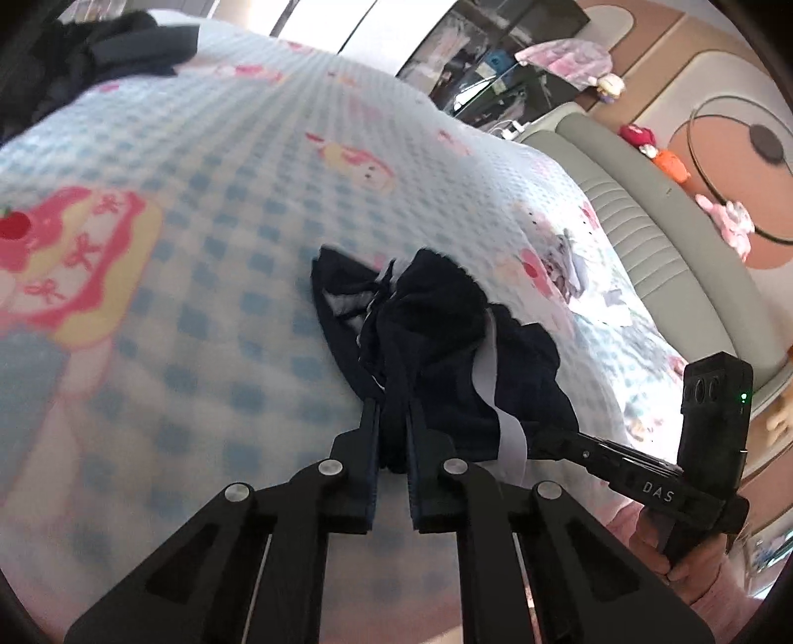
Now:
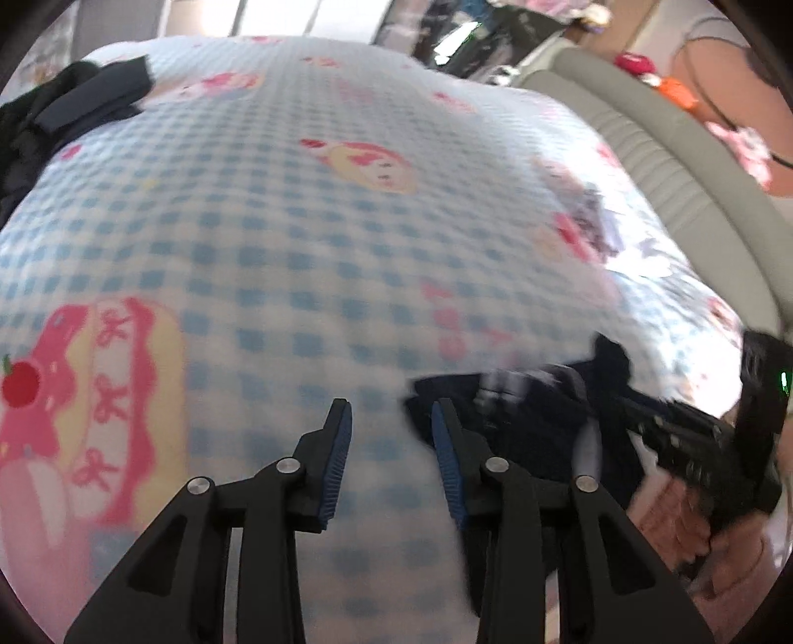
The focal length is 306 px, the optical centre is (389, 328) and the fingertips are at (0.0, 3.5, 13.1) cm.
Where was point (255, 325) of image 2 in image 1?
[223, 238]
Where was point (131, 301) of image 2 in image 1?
[130, 194]
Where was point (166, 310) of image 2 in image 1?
[157, 205]
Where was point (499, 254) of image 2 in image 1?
[457, 260]
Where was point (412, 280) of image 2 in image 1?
[367, 250]
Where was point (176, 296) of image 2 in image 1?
[167, 200]
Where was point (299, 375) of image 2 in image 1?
[246, 282]
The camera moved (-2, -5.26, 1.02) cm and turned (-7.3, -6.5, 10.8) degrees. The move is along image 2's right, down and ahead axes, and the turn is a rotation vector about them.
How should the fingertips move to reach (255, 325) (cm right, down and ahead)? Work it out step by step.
Same point in image 1: (223, 238)
Lens distortion: too large to triangulate
Depth by eye ≈ 14.5 cm
Right of the camera ≈ -6.8 cm
Down from the camera ≈ -0.1 cm
From the fingertips = (right, down, depth) - fingertips = (-6.8, -0.1, 14.5) - (0.0, 3.5, 13.1) = (-6.8, -3.6, 1.4) cm
If I closed now, would that point be between the fingertips? no
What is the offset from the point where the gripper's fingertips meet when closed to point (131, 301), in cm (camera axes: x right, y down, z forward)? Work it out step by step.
Same point in image 1: (130, 194)
Lens distortion: too large to triangulate
Depth by eye ≈ 11.6 cm
Right of the camera ≈ -13.4 cm
Down from the camera ≈ -1.4 cm
From the fingertips = (right, down, depth) - fingertips = (-13.4, -1.4, 11.6) - (0.0, 3.5, 13.1) = (-13.4, -4.9, -1.5) cm
If I closed now, would that point be between the fingertips? no
